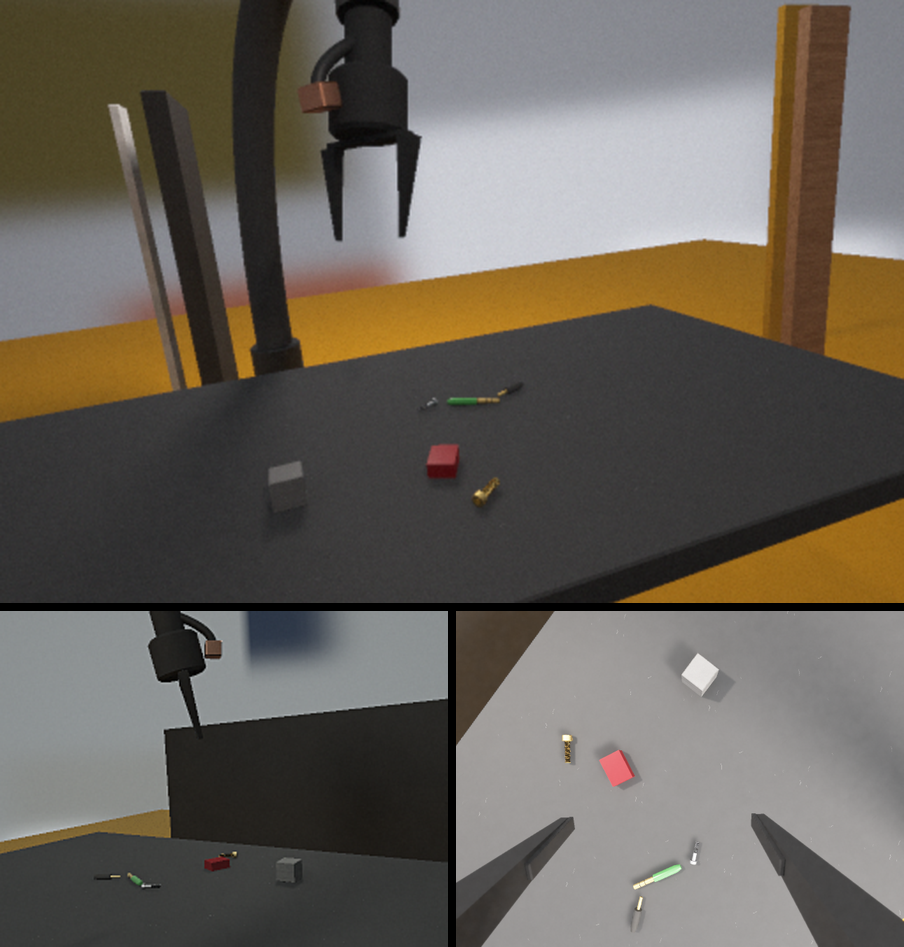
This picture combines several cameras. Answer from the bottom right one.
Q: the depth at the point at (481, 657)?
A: 70.2 centimeters
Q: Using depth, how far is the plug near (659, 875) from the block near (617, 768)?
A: 15.0 centimeters
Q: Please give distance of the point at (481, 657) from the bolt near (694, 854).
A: 74.7 centimeters
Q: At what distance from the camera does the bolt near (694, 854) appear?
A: 35.9 centimeters
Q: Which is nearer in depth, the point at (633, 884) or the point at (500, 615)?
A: The point at (633, 884)
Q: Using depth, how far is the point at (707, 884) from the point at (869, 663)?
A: 34.8 centimeters
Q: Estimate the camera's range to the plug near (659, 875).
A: 36.1 centimeters
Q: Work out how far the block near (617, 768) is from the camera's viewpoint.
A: 34.7 centimeters
